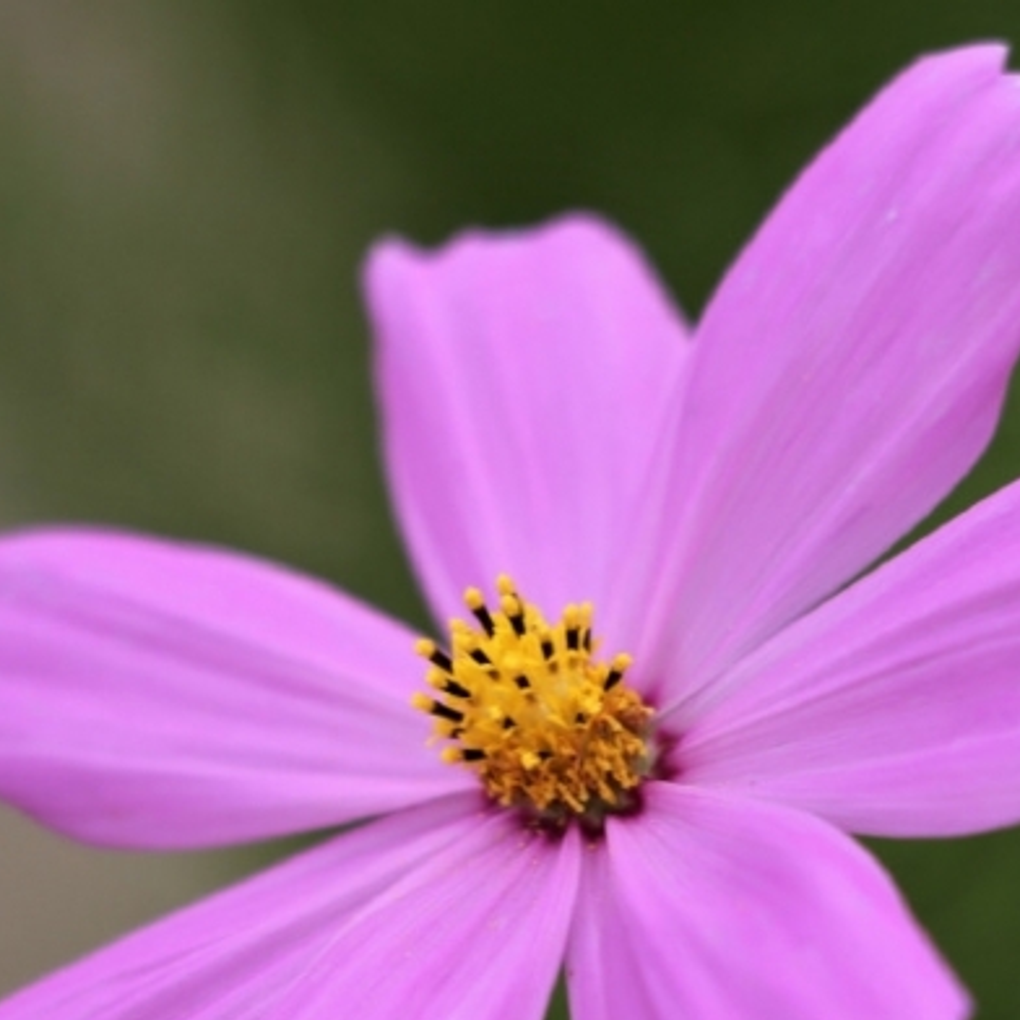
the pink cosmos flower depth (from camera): 166 mm.
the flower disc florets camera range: 167 mm.
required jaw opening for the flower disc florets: 12 mm.
